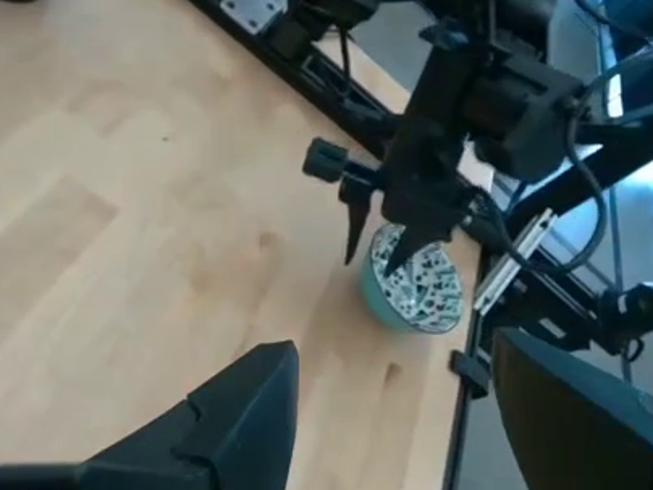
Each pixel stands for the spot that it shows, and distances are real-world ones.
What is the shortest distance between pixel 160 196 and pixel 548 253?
0.57 metres

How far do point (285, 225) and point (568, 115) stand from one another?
27.4 centimetres

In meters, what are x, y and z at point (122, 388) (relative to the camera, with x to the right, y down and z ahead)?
(-0.140, 0.099, 0.359)

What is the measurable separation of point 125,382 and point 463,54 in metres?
0.33

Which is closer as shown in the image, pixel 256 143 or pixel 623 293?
pixel 256 143

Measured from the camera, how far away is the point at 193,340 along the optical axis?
0.41 metres

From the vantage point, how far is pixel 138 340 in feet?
1.25

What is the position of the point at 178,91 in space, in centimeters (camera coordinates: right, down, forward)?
(-14.5, -15.1, 52.1)

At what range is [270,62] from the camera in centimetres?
61.9

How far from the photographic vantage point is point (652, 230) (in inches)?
137.63

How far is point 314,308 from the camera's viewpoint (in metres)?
0.49

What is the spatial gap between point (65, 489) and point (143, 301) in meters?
0.38

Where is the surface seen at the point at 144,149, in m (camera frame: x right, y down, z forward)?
(-0.159, -0.083, 0.465)

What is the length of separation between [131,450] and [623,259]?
11.437 feet

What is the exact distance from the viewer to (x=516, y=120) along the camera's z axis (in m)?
0.34

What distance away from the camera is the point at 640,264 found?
3154 millimetres

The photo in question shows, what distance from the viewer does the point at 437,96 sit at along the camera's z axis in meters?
0.39

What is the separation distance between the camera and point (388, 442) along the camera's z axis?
463 millimetres

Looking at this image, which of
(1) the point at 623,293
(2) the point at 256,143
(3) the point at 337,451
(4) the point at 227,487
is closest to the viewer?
(4) the point at 227,487

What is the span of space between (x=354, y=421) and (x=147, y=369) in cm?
18.3

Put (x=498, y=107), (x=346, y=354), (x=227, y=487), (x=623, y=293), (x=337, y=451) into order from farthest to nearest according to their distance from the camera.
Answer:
1. (x=623, y=293)
2. (x=346, y=354)
3. (x=337, y=451)
4. (x=498, y=107)
5. (x=227, y=487)

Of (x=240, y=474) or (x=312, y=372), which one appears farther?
(x=312, y=372)
